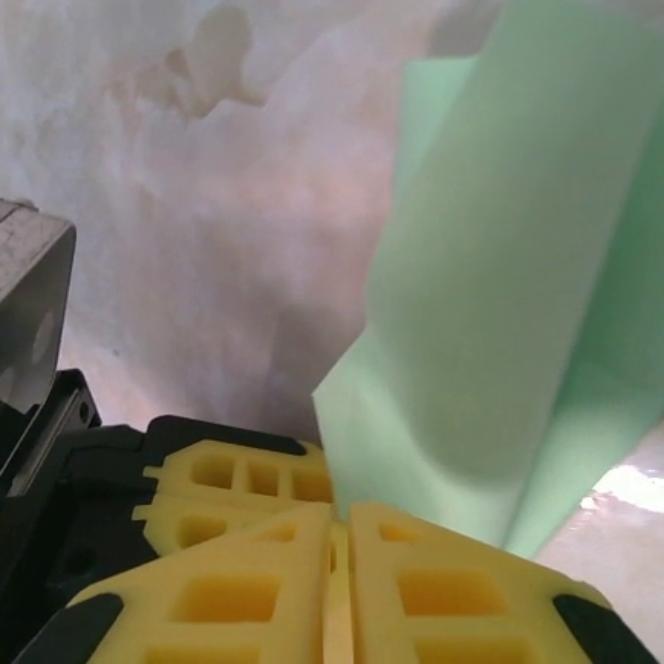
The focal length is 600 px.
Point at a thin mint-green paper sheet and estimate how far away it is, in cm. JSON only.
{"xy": [433, 407], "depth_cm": 12.3}
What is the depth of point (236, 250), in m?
0.17
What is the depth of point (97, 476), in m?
0.13
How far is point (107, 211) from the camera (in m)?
0.22
